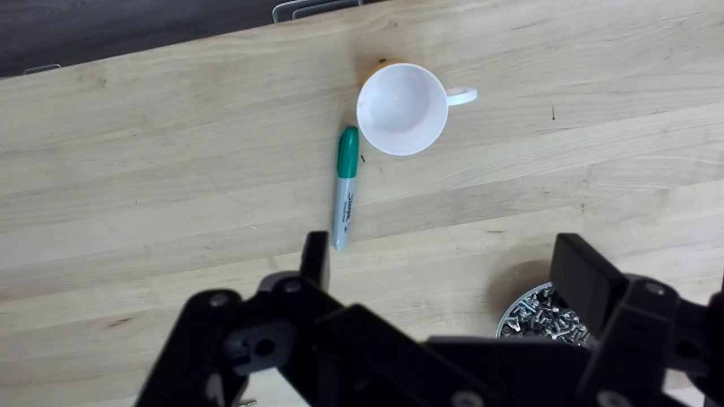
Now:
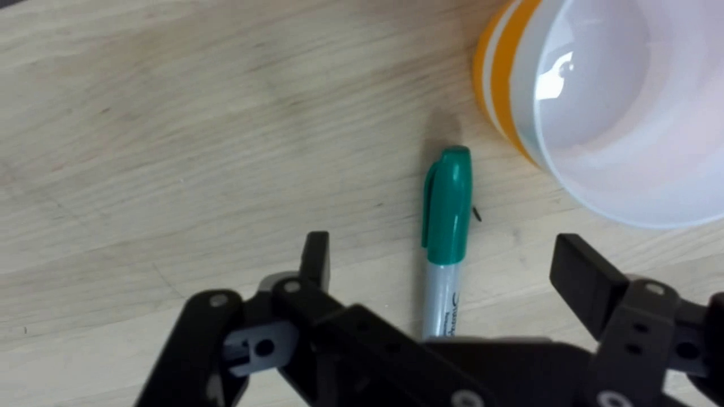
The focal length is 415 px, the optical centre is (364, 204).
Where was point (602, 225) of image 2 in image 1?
[418, 168]
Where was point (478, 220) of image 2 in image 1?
[363, 161]
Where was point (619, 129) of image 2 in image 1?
[417, 124]
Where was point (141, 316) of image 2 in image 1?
[197, 198]
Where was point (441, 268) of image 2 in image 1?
[343, 180]
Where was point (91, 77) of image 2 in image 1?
[193, 80]
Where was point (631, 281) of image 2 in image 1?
on the gripper
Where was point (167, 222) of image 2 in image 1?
[217, 150]
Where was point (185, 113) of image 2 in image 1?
[233, 100]
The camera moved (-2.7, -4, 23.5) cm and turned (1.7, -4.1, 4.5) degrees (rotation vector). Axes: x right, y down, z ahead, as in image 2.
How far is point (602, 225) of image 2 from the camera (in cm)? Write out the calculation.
Same point in image 1: (418, 168)
Lens distortion: small
Corrected for the turn = (418, 168) rotated by (-1.7, 4.1, -4.5) degrees = (446, 175)
Shift in x = 446 − 602 = -156 px
Pixels from centre = 446 − 364 = 82 px
Depth = (focal length × move right − pixels from centre × move ahead) / shift = (415 × (-2.7) − 82 × 23.5) / (-156) = (-1120.5 − 1927) / (-156) = -3047.5 / (-156) = 19.5 cm
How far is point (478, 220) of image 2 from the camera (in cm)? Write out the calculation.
Same point in image 1: (363, 161)
Lens distortion: small
Corrected for the turn = (363, 161) rotated by (-1.7, 4.1, -4.5) degrees = (390, 172)
Shift in x = 390 − 478 = -88 px
Pixels from centre = 390 − 364 = 26 px
Depth = (focal length × move right − pixels from centre × move ahead) / shift = (415 × (-2.7) − 26 × 23.5) / (-88) = (-1120.5 − 611) / (-88) = -1731.5 / (-88) = 19.7 cm
